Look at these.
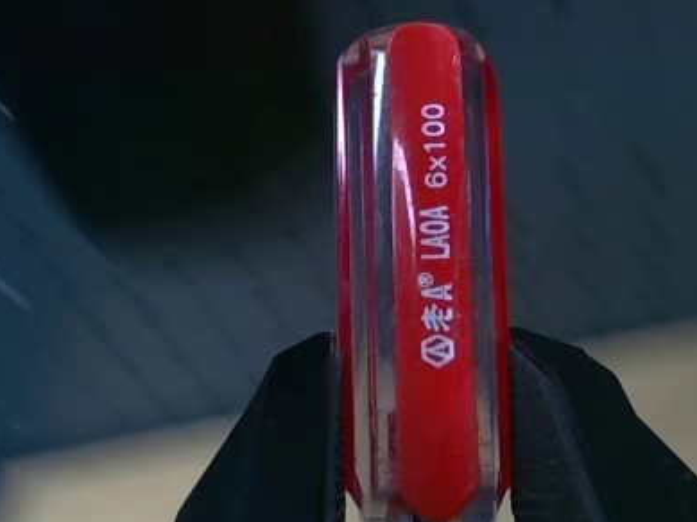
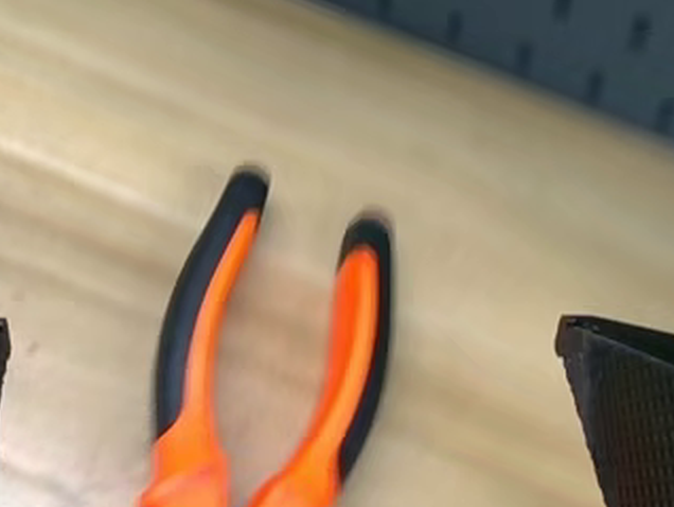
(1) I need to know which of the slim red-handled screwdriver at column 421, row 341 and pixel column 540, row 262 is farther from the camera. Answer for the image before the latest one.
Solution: Pixel column 540, row 262.
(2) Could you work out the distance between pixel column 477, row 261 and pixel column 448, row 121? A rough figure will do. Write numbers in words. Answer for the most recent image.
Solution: Five centimetres.
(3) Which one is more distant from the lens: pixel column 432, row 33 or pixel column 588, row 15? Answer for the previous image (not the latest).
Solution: Pixel column 588, row 15.
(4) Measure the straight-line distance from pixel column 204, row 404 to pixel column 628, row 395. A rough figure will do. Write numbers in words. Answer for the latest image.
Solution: Twelve centimetres.
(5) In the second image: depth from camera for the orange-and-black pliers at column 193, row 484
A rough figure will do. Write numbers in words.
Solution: Eighteen centimetres.
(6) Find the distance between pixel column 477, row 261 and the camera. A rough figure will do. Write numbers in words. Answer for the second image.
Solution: Twenty-five centimetres.
